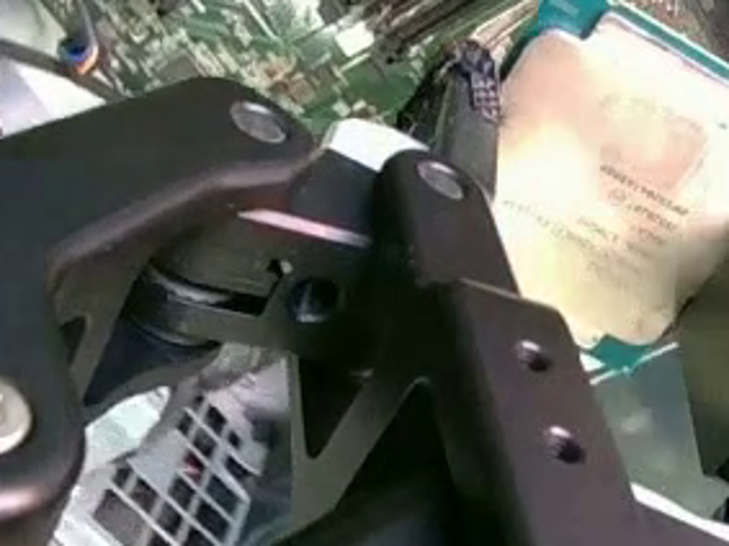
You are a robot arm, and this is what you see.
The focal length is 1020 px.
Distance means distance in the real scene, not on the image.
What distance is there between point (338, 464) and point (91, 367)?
1.0 in
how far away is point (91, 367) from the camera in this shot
4.0 in
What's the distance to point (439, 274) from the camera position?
3.9 in
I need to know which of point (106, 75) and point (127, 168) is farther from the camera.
Point (106, 75)
